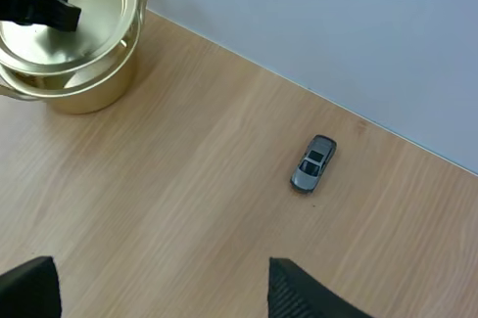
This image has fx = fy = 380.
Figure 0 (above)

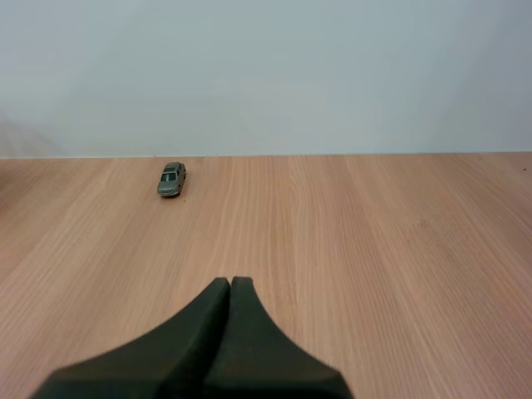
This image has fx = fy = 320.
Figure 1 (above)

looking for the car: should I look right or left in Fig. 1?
left

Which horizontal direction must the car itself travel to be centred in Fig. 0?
left

